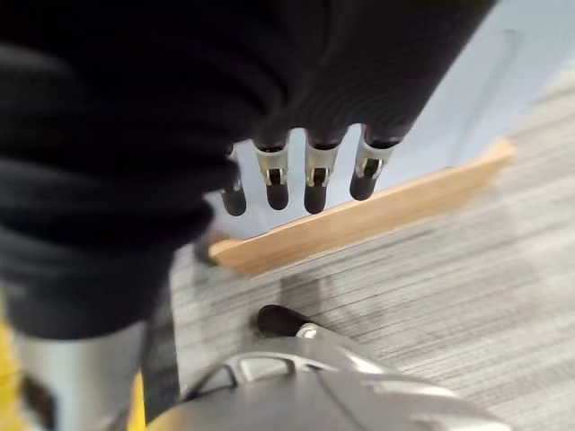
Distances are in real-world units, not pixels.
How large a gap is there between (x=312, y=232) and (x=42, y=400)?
1.550ft

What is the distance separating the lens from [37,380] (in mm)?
64

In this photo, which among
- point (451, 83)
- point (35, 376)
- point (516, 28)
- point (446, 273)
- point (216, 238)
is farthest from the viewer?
point (446, 273)

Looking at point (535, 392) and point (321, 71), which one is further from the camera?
point (535, 392)

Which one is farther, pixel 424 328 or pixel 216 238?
pixel 424 328

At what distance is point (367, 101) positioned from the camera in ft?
0.273

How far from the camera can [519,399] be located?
497 millimetres

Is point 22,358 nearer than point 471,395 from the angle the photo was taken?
Yes

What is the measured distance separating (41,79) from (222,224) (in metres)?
0.378

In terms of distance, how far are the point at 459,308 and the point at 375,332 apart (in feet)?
0.558

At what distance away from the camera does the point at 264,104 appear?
67mm

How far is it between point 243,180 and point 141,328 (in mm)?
256

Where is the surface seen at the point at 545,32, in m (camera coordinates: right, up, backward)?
(0.265, 0.192, -0.270)

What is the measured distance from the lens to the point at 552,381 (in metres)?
0.496

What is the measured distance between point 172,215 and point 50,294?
26 millimetres

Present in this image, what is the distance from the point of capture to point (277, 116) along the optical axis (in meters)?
0.078

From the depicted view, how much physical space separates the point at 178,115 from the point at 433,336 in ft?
2.110

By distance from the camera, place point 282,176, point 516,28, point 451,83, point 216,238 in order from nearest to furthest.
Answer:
point 282,176 < point 516,28 < point 451,83 < point 216,238

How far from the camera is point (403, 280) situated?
604mm

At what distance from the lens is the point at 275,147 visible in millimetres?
146

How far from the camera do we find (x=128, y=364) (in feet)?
0.229

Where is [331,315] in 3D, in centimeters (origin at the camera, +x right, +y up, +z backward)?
(12.1, -18.4, -60.5)

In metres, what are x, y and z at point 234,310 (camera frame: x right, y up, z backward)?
(-0.092, -0.185, -0.648)
